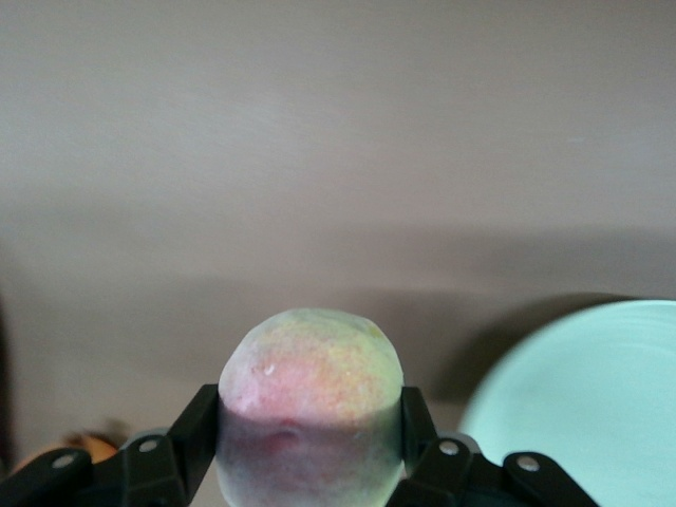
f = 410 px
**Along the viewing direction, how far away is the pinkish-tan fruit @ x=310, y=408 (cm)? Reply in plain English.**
Somewhere near 13.3 cm.

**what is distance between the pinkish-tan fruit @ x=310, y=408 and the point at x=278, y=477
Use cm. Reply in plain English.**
Best guess: 2.4 cm.

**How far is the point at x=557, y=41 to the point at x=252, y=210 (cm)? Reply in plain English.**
The distance is about 22.5 cm.

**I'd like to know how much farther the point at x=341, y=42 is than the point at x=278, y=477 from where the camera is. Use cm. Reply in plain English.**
It's 13.5 cm farther away.

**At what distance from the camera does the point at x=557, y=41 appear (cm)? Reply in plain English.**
Roughly 25.3 cm from the viewpoint.

